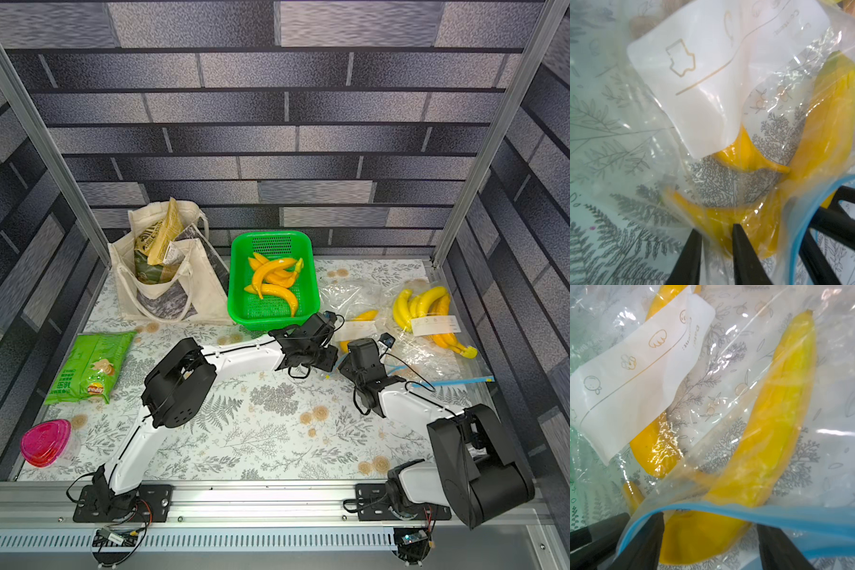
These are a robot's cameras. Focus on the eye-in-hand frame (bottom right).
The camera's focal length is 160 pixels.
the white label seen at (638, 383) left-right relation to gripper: left
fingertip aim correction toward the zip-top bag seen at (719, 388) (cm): 1 to the right, then 6 up
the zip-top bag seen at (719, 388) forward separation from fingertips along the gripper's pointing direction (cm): 7
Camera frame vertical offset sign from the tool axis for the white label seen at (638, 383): up
